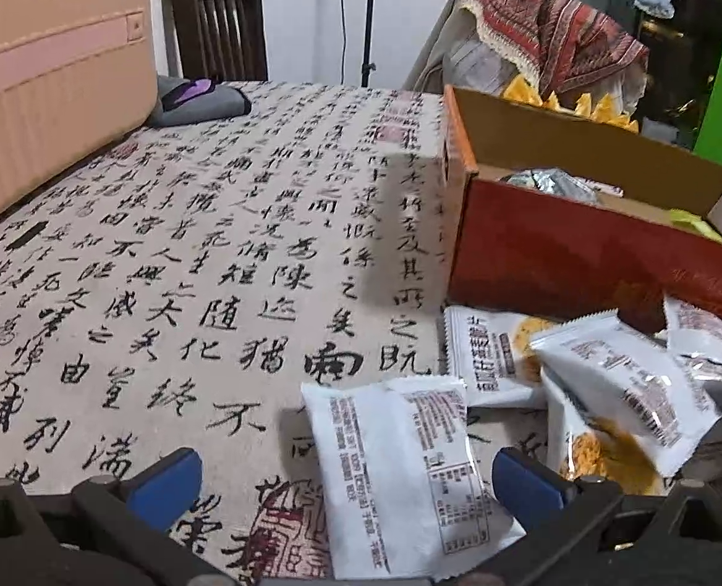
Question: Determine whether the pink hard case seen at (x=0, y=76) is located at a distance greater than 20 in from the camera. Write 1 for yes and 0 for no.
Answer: 0

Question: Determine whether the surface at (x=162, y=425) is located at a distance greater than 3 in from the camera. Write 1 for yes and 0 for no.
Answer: 1

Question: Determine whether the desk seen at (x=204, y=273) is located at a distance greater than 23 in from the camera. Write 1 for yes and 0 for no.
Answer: 0

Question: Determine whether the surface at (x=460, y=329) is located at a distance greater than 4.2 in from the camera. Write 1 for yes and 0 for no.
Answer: 1

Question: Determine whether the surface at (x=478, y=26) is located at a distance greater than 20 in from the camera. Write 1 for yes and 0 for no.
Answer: 1

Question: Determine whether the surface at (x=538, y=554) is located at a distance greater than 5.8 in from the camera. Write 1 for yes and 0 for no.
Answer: 0

